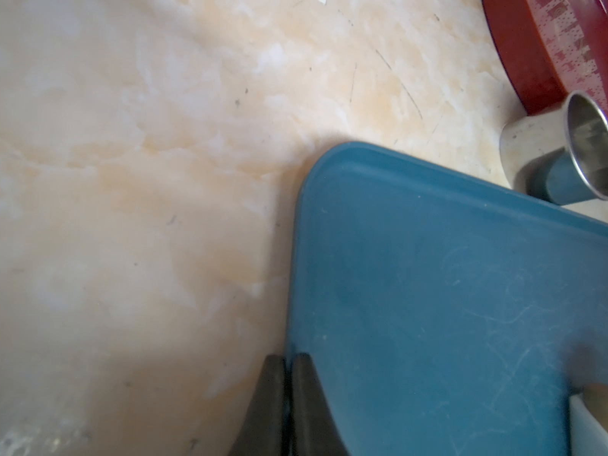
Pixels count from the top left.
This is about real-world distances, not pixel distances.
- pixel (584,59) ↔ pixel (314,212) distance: 0.36 m
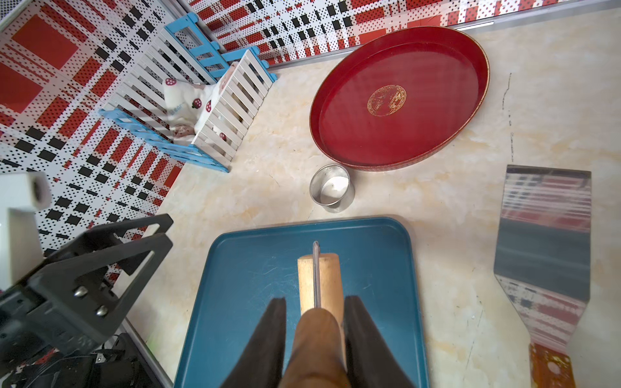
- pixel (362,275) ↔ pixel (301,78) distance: 0.49 m
